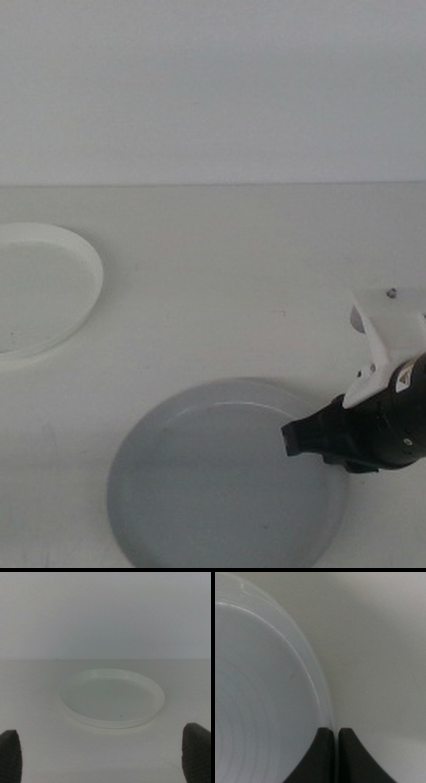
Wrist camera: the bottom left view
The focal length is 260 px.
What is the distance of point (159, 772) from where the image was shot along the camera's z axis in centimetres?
33.0

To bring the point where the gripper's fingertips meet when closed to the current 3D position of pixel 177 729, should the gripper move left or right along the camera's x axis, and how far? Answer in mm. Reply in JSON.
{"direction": "right", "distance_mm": 110}

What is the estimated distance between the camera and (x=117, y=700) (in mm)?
474

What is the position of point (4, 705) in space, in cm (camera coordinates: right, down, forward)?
(-17.5, 4.8, 45.7)

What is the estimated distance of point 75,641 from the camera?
63.8 cm

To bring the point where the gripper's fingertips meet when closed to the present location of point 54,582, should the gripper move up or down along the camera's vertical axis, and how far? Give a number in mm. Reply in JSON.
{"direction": "up", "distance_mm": 235}

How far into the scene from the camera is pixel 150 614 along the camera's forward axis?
0.619 m

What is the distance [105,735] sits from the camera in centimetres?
39.1

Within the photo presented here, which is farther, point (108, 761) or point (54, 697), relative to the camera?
point (54, 697)

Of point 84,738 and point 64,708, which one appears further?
point 64,708

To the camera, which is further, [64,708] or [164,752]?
[64,708]

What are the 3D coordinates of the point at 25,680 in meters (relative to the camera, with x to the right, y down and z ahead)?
(-0.167, 0.007, 0.548)

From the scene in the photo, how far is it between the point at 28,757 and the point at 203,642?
49.7 centimetres

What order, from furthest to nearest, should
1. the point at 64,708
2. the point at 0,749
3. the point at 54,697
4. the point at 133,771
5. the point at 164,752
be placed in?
the point at 54,697 → the point at 64,708 → the point at 164,752 → the point at 133,771 → the point at 0,749

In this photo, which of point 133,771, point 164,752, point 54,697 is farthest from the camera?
point 54,697

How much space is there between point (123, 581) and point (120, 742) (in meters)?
0.363

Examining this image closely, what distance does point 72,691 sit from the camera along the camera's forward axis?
0.497 m

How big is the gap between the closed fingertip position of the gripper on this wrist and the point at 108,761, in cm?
23.8

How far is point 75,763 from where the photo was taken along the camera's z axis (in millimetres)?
339

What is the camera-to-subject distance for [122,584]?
0.584 m

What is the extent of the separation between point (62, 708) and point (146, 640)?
0.296 metres

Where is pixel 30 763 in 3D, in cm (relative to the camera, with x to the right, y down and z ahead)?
(-9.6, 10.9, 33.6)

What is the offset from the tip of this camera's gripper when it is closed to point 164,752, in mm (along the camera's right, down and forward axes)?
(80, 73, 244)

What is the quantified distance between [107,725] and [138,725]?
0.172ft

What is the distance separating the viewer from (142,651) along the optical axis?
2.164 feet

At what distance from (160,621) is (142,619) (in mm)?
42

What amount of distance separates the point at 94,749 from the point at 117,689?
16.9 cm
